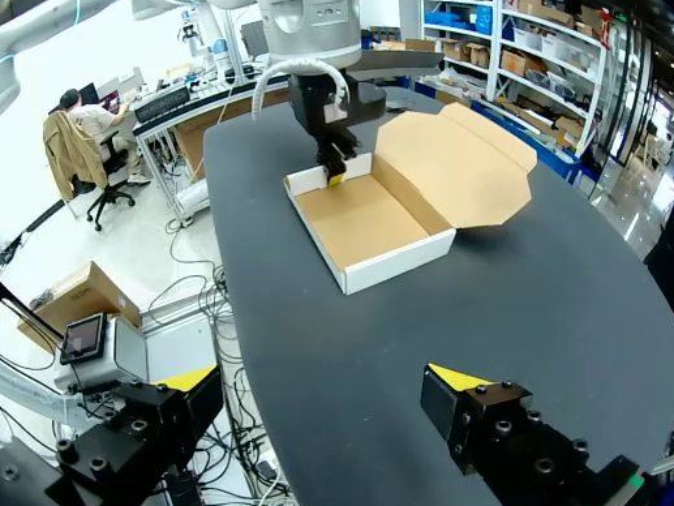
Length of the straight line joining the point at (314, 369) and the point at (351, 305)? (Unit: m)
0.076
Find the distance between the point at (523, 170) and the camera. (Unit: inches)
11.4
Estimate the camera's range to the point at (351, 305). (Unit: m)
0.277
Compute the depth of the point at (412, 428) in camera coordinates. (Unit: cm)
19.1
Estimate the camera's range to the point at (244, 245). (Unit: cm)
34.4
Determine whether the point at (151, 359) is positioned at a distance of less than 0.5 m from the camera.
no
